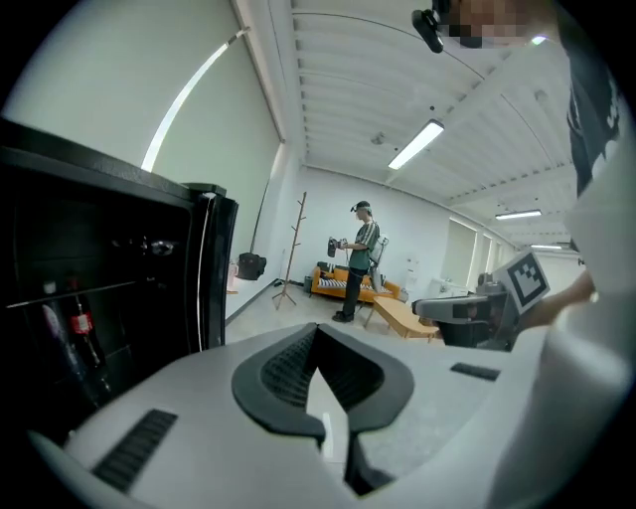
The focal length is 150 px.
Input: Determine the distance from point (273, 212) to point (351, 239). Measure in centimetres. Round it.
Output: 180 centimetres
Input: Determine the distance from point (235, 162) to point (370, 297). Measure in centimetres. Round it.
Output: 287 centimetres
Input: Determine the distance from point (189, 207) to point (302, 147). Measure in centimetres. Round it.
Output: 304 centimetres
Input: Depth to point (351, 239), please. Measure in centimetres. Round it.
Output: 326 centimetres
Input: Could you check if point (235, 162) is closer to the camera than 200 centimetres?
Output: yep
